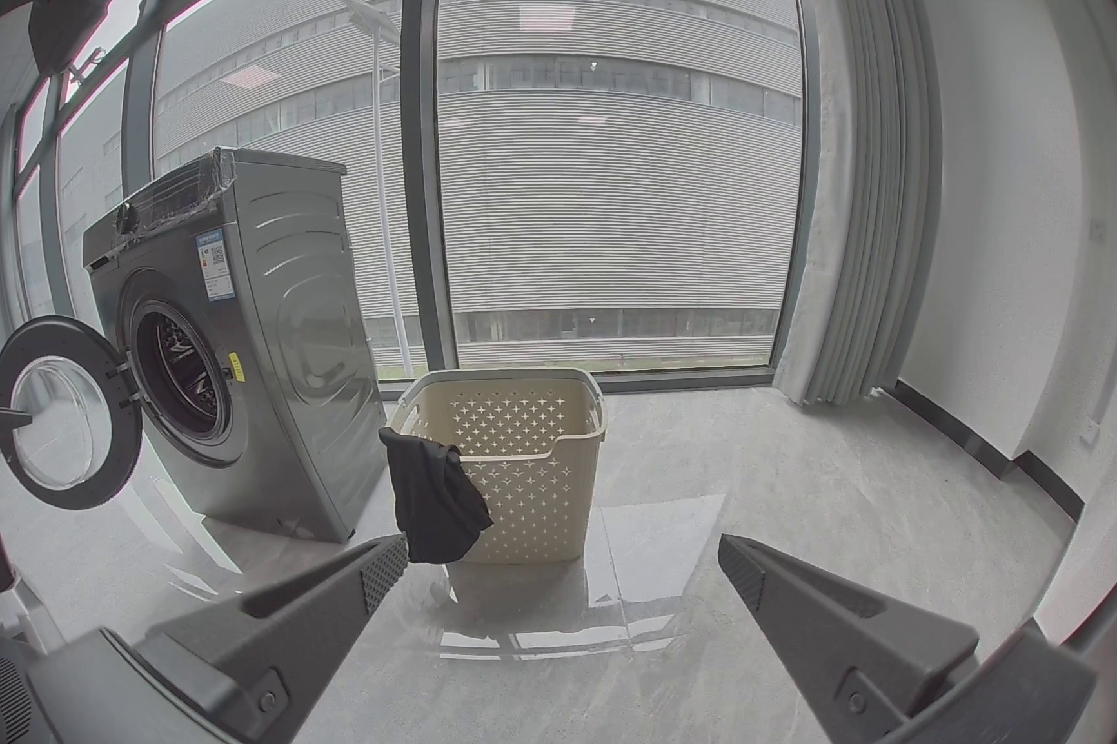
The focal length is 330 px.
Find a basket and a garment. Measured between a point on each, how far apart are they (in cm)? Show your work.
Basket: at (525, 430), depth ≈ 78.3 cm
Garment: at (439, 506), depth ≈ 49.4 cm
Offset in the image plane ≈ 13.5 cm
Depth offset = 78.3 − 49.4 = 28.9 cm
Distance = √(offset in the image plane² + depth offset²) = √(13.5² + 28.9²) = 31.9 cm
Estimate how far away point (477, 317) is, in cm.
125.1
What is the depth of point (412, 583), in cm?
60.2
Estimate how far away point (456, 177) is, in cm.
102.8
